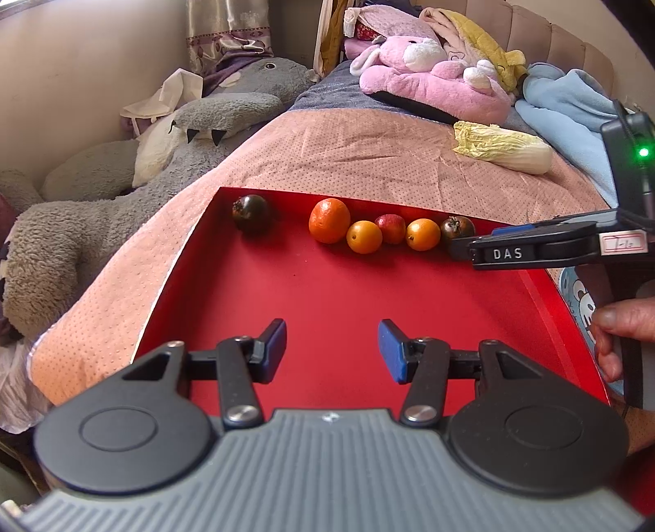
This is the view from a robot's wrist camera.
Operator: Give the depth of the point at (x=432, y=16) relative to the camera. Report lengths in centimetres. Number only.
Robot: 104.3
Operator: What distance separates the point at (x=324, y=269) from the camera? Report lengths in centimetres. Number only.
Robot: 26.3
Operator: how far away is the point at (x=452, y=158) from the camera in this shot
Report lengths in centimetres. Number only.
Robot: 46.8
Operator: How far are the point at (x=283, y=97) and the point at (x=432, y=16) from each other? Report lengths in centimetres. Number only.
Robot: 82.0
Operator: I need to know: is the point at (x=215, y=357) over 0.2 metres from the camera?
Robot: No.
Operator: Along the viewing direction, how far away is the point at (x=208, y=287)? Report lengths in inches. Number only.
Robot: 9.0
